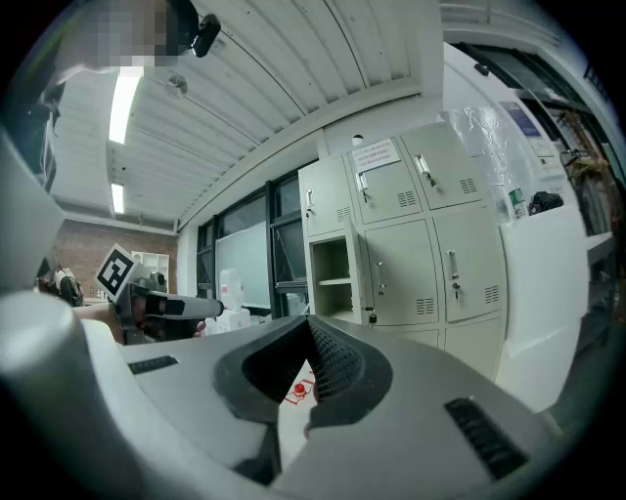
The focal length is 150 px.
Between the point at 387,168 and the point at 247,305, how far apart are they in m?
2.419

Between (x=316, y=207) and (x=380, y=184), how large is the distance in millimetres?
342

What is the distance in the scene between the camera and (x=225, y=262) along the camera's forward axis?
2.611 meters

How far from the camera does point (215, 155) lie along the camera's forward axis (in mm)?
1729

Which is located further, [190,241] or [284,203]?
[190,241]

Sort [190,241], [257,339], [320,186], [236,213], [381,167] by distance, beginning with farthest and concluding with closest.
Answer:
[190,241]
[236,213]
[320,186]
[381,167]
[257,339]

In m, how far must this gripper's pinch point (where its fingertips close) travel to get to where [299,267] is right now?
1.717

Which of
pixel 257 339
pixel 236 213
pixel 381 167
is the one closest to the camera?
pixel 257 339

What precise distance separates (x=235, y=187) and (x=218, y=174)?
432mm

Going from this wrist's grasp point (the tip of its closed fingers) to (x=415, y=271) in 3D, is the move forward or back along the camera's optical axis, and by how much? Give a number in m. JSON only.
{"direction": "forward", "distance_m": 0.407}

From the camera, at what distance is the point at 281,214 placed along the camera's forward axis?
2.085 m

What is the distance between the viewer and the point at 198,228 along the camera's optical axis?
11.083 ft

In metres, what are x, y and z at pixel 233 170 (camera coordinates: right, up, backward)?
(-1.245, 1.198, -2.053)

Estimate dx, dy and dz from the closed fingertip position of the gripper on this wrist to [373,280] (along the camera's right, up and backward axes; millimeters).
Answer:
(272, -100, -489)

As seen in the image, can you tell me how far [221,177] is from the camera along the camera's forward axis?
2.219 metres

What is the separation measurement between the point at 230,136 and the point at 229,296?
195.4 centimetres

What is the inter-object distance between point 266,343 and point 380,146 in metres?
0.868

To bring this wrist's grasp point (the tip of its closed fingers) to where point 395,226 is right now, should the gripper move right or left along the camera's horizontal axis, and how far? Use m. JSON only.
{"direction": "right", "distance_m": 0.363}

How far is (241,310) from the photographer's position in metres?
1.512

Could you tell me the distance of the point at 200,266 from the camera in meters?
3.178

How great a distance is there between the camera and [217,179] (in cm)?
225.0

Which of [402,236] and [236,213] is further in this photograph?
[236,213]

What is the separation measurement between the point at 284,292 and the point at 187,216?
3390mm

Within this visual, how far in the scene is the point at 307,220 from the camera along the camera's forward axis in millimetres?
799

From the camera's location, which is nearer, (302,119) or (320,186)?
(320,186)

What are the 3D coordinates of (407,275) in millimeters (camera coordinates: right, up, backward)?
(387, -124, -527)

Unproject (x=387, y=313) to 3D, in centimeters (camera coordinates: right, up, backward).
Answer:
(32.0, -28.8, -54.5)
